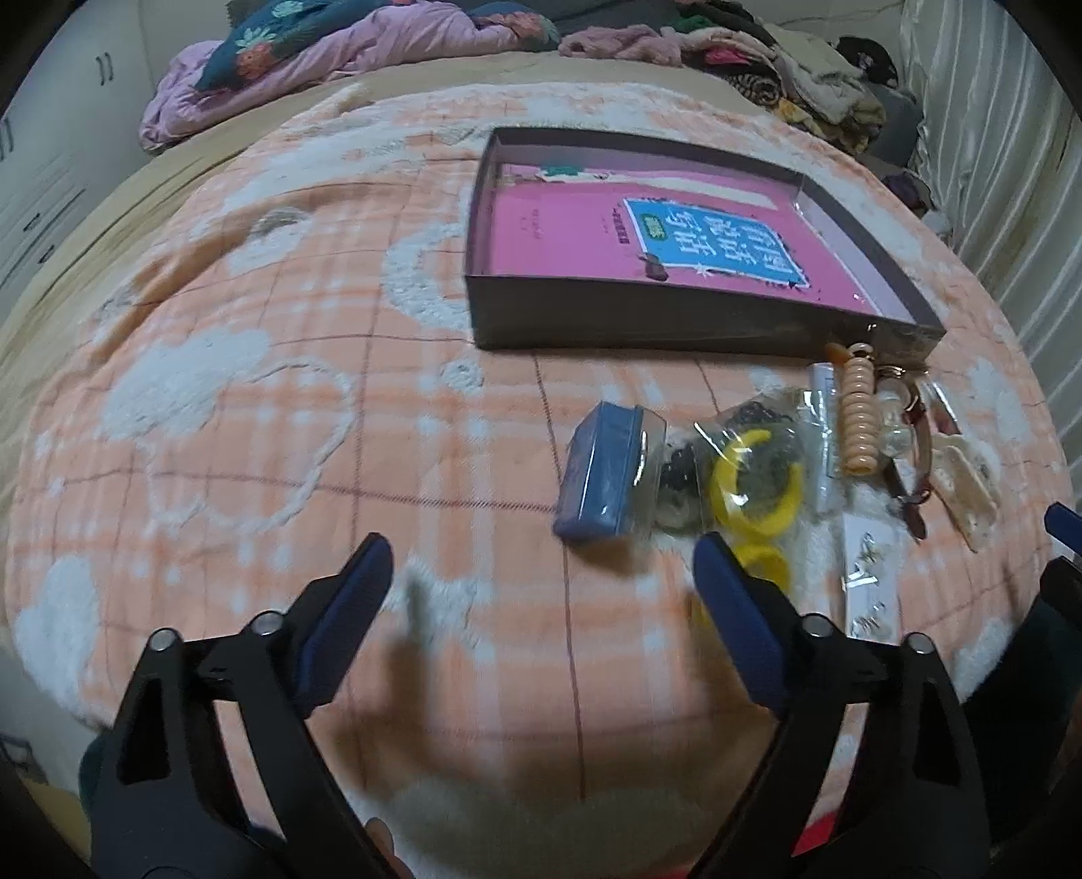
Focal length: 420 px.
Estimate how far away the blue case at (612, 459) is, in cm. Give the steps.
Physical size ~ 4.4 cm
Opposite edges: (600, 542), (621, 405)
Size in the image = sqrt((621 - 600)**2 + (542 - 405)**2) = 139 px
Depth = focal length * physical size / size in the image = 420 * 4.4 / 139 = 13.3 cm
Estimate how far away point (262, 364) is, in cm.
17.2
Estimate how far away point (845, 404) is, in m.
0.155
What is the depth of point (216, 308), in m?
0.206
